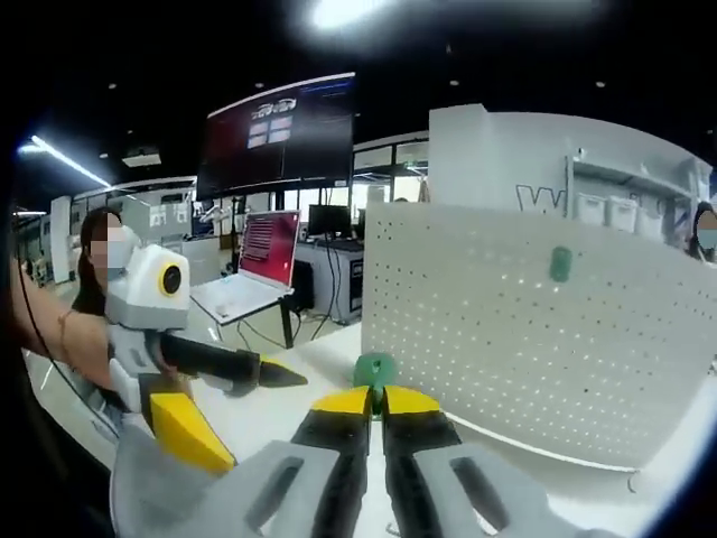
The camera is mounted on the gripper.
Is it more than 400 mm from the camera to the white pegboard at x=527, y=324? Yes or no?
No.

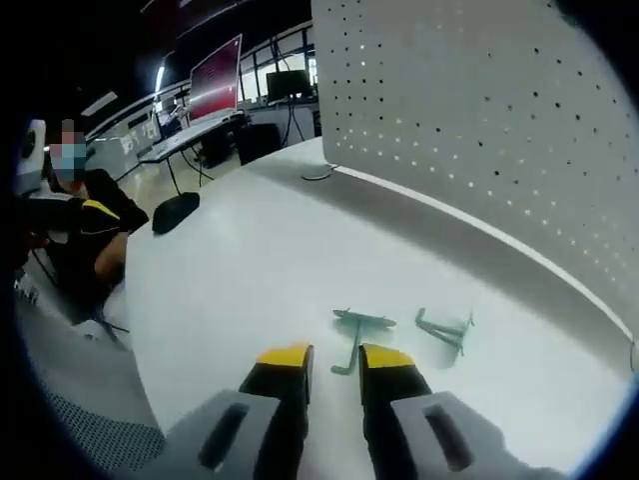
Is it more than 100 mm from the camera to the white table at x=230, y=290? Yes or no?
Yes.

